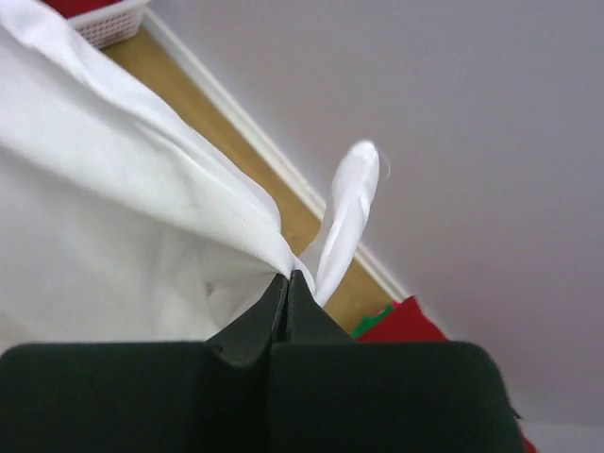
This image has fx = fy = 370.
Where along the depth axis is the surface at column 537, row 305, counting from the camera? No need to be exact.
47 cm
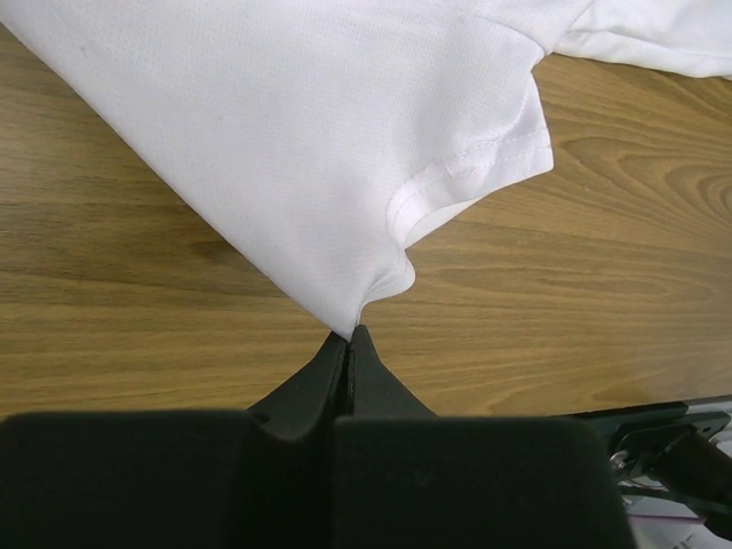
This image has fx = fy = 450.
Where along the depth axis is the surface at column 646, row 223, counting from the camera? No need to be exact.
27 cm
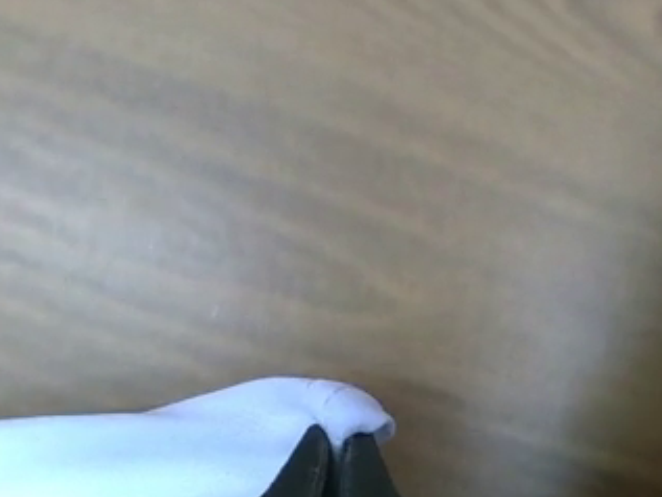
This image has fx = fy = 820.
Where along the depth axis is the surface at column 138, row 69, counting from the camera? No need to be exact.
19 cm
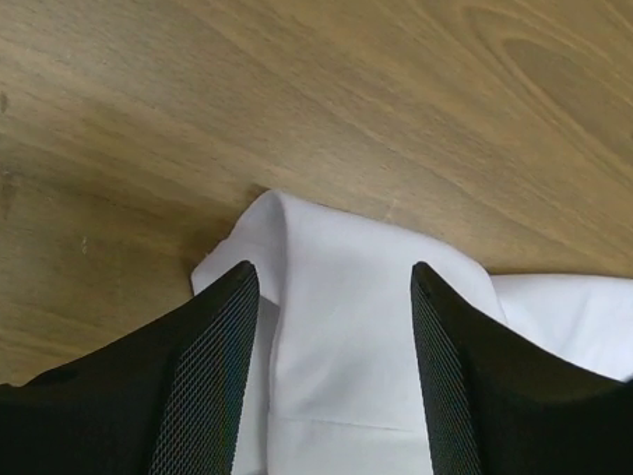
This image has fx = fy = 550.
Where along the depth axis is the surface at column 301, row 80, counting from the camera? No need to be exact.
19 cm
